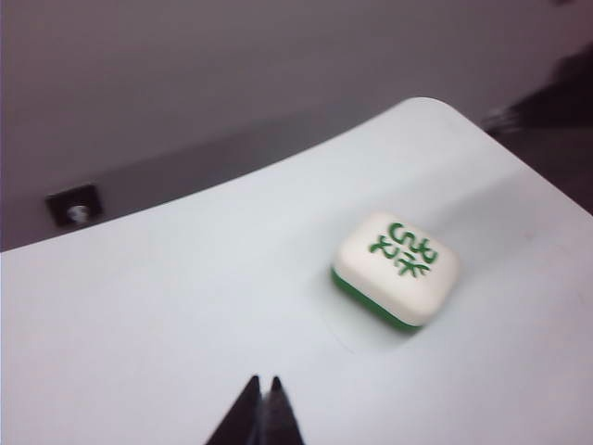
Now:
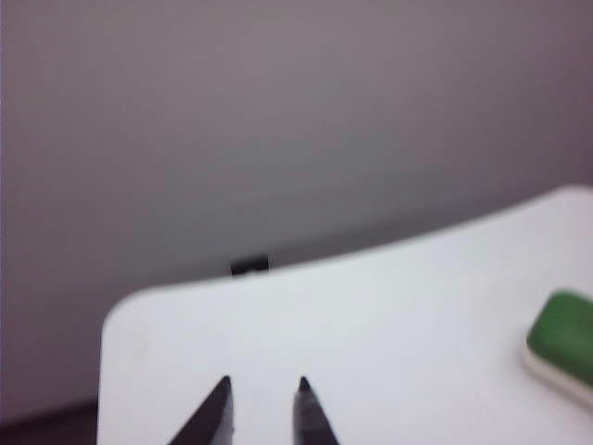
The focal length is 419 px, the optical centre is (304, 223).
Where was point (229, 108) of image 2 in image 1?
out of view
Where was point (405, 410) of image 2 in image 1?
[262, 374]
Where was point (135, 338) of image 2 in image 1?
out of view
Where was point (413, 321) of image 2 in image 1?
[265, 269]
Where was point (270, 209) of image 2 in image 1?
[82, 133]
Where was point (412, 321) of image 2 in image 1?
[264, 269]
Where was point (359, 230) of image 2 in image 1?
[203, 148]
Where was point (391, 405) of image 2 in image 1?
[247, 373]
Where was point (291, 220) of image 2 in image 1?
[115, 144]
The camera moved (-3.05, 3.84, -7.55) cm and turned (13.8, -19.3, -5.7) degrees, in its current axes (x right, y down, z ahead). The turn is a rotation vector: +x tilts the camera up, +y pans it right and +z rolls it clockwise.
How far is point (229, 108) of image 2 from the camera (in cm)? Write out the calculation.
Match in image 1: out of view, so can't triangulate
Estimated depth: about 68.5 cm
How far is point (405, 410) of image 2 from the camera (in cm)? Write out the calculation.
Match in image 1: (262, 374)
Lens distortion: small
Corrected for the turn = (262, 374) rotated by (-13.8, 19.3, 5.7) degrees = (387, 508)
Parallax in y = 508 - 410 = 98 px
Pixels from centre = 508 - 223 = 285 px
Depth = (focal length * move down - pixels from centre * move ahead) / parallax = (419 * 3.84 - 285 * (-7.55)) / 98 = (1608.96 - (-2151.75)) / 98 = 3760.71 / 98 = 38.4 cm
